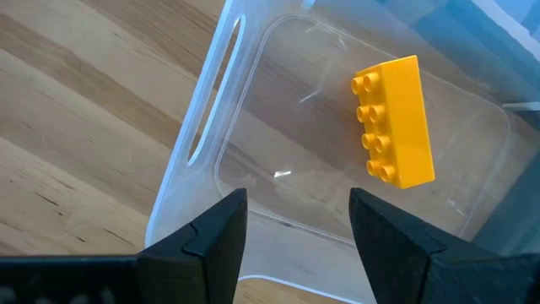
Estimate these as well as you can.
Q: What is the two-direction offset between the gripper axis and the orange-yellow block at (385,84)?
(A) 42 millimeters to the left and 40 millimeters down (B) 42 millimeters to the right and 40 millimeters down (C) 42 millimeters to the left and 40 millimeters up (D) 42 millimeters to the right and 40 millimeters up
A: D
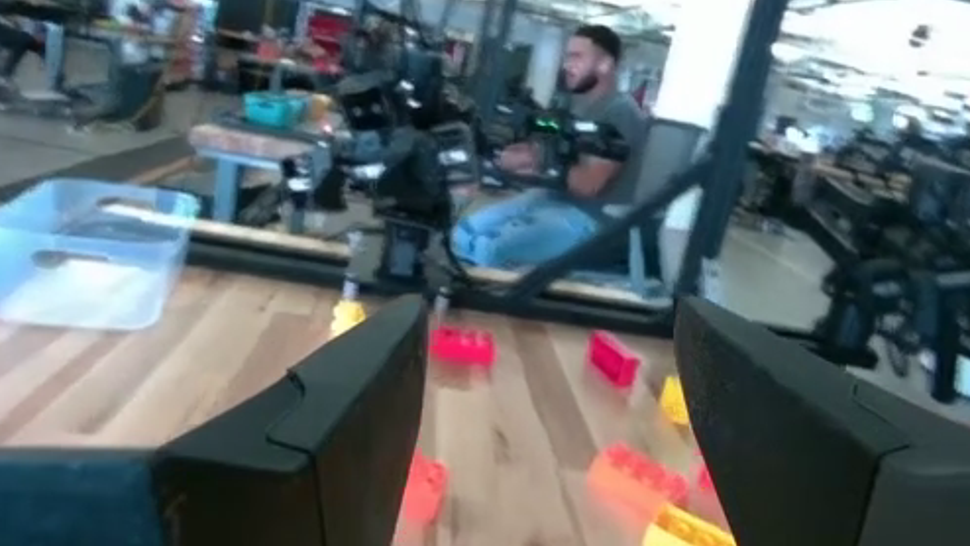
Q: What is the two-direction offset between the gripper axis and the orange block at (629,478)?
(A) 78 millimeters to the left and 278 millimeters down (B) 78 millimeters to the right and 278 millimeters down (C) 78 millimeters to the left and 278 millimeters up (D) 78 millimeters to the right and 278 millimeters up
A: B
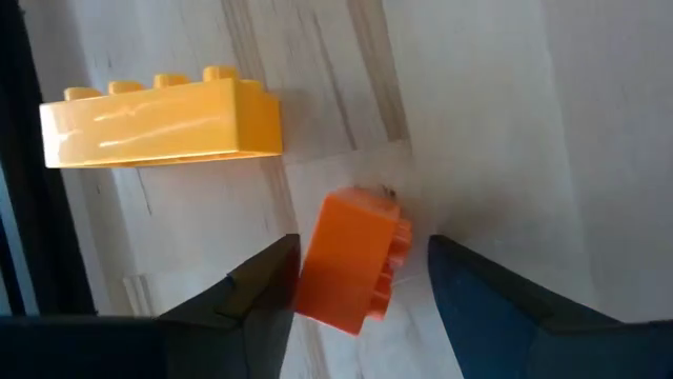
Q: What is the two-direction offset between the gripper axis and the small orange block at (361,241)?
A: 4 millimeters to the left and 13 millimeters up
